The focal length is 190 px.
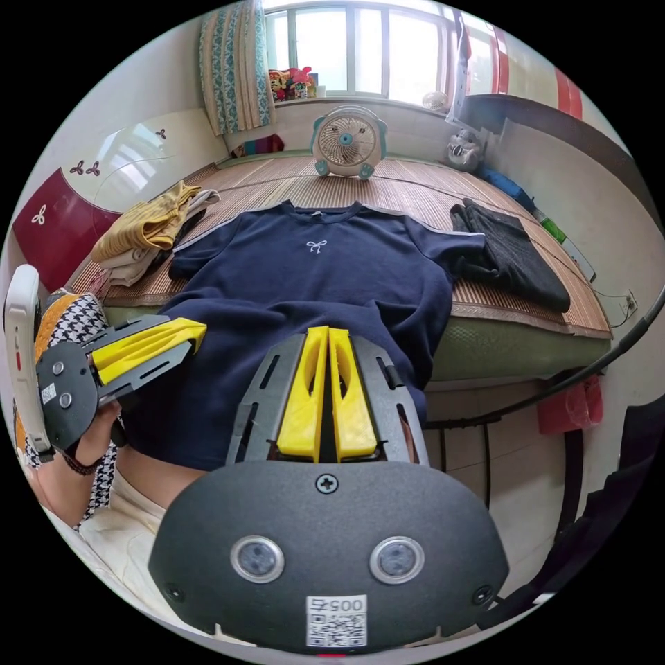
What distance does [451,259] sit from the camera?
0.352 metres

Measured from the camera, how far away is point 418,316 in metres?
0.288

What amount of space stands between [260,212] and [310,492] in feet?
2.116

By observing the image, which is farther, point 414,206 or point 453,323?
point 414,206

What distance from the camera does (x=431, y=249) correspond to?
388mm

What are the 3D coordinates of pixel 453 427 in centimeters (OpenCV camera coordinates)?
(51.5, 39.2, 69.9)

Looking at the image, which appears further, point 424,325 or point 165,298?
point 165,298

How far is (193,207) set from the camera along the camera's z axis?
0.474m

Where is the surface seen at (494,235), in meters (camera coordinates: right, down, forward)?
(0.453, -0.288, 0.395)

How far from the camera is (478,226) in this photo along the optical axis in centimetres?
39.7

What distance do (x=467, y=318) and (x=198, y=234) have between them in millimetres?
777

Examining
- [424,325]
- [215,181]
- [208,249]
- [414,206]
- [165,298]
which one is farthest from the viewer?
[215,181]

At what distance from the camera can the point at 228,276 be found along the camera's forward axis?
36.9cm

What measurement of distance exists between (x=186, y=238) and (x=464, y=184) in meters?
1.457

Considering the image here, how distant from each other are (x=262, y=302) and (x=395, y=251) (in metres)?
0.303

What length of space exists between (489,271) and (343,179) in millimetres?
732

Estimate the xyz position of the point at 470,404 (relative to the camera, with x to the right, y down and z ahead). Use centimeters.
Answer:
(63.5, 31.8, 74.5)

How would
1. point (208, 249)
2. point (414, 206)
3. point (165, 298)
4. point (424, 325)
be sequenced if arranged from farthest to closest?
1. point (414, 206)
2. point (208, 249)
3. point (165, 298)
4. point (424, 325)

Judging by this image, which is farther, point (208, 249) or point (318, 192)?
point (318, 192)

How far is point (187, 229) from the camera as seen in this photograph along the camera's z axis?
50.2 cm

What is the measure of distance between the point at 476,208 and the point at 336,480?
73.2cm

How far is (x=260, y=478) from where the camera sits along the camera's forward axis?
0.147ft

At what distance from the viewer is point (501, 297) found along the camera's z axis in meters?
0.335
